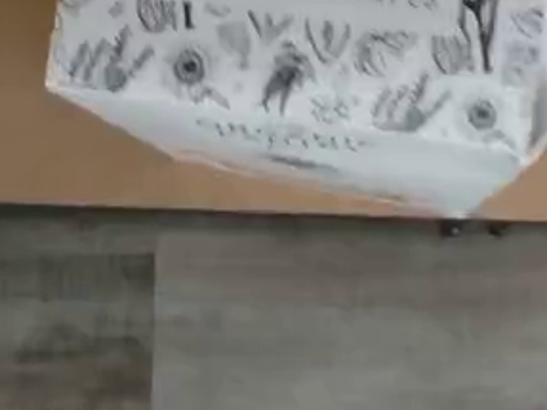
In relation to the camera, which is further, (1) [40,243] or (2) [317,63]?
(1) [40,243]

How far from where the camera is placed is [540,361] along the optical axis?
514mm

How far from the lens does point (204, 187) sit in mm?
458

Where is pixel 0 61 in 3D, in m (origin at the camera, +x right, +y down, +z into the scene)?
(-0.110, -0.058, 0.469)

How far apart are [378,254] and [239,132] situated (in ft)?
0.765

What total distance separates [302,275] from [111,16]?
0.871 feet

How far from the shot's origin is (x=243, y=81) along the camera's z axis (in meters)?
0.275

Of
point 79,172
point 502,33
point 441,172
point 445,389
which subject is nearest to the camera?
point 502,33

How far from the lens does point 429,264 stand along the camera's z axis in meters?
0.523

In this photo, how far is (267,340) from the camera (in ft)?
1.726

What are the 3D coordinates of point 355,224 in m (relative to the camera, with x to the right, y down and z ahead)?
(0.038, 0.009, 0.527)

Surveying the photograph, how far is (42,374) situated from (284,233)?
128mm

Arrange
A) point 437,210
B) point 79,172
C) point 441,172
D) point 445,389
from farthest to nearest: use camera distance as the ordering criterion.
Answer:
point 445,389 > point 79,172 > point 437,210 > point 441,172

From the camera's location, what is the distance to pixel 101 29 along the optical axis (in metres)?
0.280

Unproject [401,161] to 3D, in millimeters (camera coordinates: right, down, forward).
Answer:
(35, -12, 311)

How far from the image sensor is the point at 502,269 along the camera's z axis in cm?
51.9

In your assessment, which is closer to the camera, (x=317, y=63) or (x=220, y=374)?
(x=317, y=63)

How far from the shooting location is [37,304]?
1.762 feet

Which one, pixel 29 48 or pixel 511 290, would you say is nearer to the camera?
pixel 29 48

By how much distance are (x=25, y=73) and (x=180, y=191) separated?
3.12 inches

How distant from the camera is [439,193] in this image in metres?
0.368
